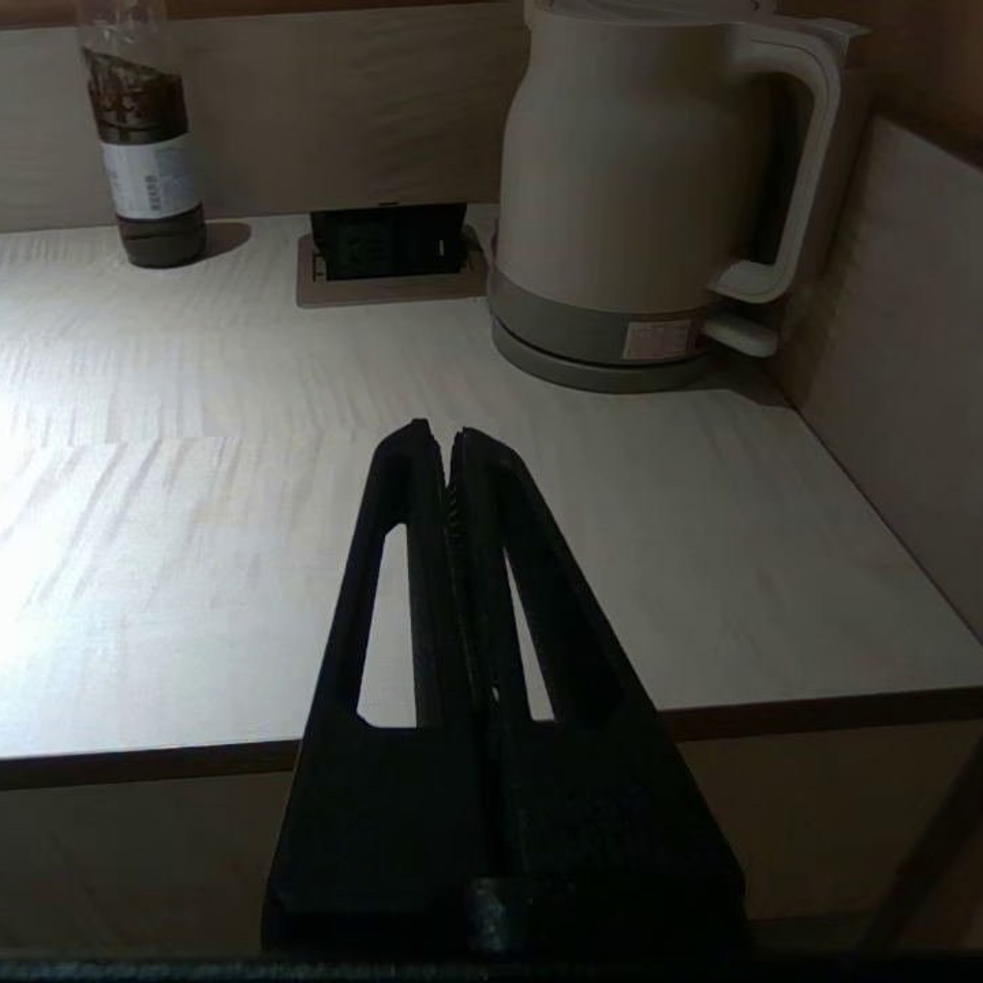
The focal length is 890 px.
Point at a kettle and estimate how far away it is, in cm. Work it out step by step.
Position in the image: (625, 275)
Endpoints: (501, 175), (835, 211)
Span in pixels = √((835 - 501)² + (211 - 175)²) = 336 px
True span ≈ 17.1 cm
Distance = focal length · true span / span in pixels = 890 · 17.1 / 336 = 45.3 cm
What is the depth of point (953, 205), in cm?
34.1
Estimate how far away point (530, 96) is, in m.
0.457
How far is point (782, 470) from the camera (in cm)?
43.9
